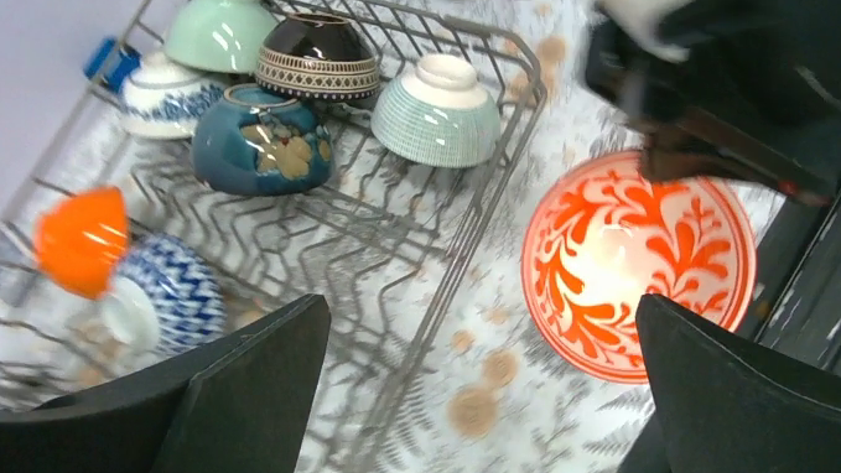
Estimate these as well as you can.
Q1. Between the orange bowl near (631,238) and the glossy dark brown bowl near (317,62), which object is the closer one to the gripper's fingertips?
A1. The orange bowl.

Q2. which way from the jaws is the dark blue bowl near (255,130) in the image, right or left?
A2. Left.

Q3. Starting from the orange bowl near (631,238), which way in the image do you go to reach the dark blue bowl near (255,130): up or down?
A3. Up.

